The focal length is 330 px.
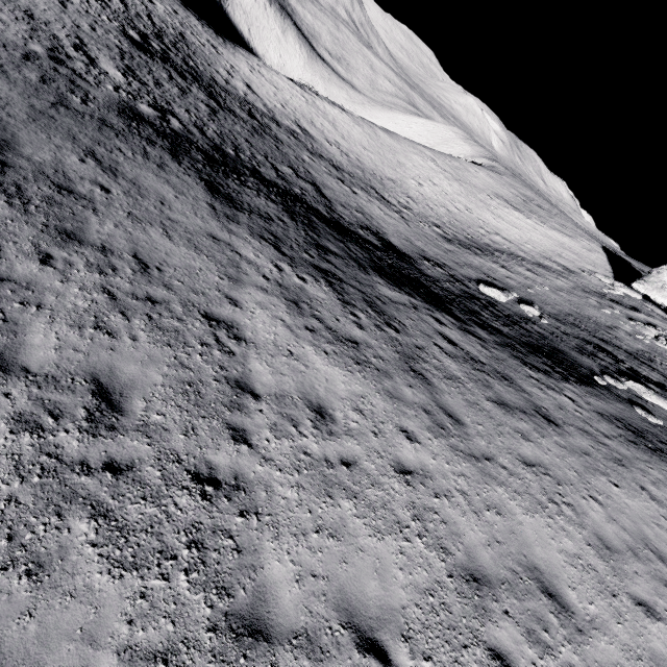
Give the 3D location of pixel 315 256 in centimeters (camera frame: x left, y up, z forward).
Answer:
(76, 319, 1387)

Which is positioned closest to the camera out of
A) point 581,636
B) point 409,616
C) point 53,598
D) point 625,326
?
point 53,598

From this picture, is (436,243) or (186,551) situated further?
(436,243)

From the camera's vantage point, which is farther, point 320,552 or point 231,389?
point 231,389

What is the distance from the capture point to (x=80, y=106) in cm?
1318

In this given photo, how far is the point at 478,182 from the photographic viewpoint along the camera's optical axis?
4703 centimetres

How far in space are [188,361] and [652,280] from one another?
4207 cm

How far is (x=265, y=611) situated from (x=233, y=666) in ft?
2.16

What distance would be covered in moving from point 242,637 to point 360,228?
1921cm

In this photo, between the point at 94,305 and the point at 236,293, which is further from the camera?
the point at 236,293

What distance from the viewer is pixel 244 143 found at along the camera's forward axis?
69.1ft

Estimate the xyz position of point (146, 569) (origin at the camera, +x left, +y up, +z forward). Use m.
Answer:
(2.56, -3.23, 4.57)

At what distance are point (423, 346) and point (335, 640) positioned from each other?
867 cm

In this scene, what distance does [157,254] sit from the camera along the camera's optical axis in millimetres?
9312

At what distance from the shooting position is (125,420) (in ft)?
19.1

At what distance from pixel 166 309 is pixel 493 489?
8.99 m

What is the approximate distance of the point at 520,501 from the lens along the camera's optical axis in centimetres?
802

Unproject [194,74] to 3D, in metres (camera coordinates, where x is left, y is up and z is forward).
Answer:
(10.51, 19.56, 25.19)

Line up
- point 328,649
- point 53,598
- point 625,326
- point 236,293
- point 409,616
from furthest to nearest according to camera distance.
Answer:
point 625,326 → point 236,293 → point 409,616 → point 328,649 → point 53,598

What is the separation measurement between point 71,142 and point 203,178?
450 cm

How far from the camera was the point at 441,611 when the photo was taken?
5.65 meters

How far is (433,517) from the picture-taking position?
686 centimetres

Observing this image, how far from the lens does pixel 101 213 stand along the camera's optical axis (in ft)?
31.0
